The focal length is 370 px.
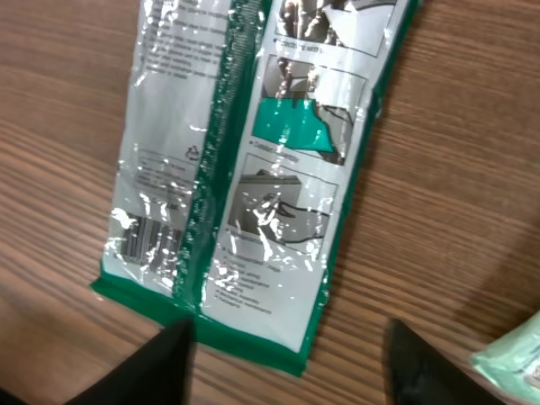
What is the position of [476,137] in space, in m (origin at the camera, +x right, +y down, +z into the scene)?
(0.089, -0.028, 0.152)

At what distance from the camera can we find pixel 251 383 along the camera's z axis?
22.3cm

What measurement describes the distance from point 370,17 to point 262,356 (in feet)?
0.580

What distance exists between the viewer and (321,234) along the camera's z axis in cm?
17.3

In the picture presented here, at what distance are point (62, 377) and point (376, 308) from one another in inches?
10.01

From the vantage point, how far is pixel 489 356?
5.91 inches

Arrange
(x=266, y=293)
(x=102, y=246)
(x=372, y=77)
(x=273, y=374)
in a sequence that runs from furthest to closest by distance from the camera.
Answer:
(x=102, y=246)
(x=273, y=374)
(x=266, y=293)
(x=372, y=77)

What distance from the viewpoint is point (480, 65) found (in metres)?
0.146

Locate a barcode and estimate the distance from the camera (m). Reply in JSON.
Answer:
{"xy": [146, 236], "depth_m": 0.212}

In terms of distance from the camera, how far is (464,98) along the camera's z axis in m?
0.151

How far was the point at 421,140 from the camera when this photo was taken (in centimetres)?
16.0

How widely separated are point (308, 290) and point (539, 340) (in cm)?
9.8

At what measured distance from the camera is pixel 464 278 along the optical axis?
16.5 cm

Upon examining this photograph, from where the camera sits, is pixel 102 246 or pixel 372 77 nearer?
pixel 372 77

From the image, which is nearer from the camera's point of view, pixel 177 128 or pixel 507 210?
pixel 507 210

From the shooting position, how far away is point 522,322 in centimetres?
15.9

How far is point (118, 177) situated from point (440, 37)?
0.178 m

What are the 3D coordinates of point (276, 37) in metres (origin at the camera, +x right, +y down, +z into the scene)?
(0.003, -0.074, 0.163)
